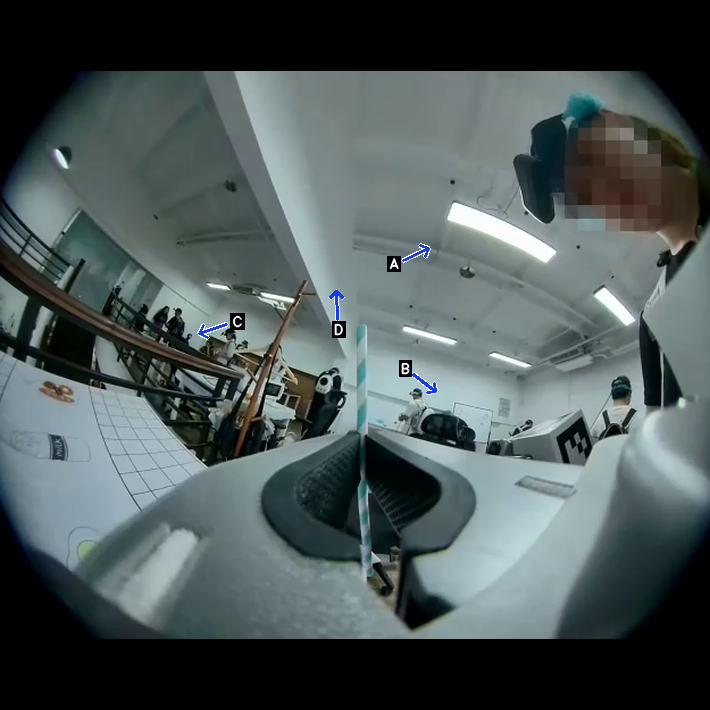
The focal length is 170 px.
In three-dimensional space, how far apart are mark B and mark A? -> 12 ft
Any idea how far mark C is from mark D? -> 19 ft
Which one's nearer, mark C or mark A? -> Mark A
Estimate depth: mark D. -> 8 ft
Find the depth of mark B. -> 14 ft
